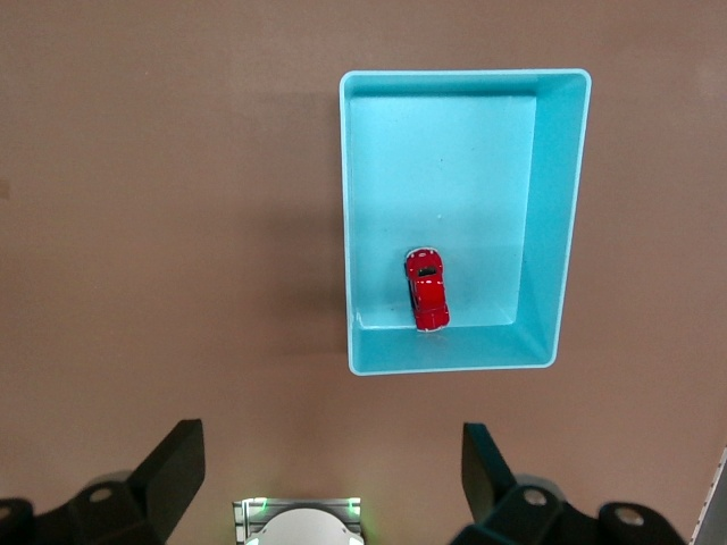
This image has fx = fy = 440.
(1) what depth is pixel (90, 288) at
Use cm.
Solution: Roughly 56.4 cm.
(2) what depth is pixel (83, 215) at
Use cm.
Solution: Roughly 53.5 cm.
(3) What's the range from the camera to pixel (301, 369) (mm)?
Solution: Roughly 614 mm.
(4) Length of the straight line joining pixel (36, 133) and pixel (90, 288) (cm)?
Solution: Roughly 19.4 cm.
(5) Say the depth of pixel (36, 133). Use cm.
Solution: Roughly 50.5 cm.
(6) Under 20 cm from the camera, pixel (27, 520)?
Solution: Yes.
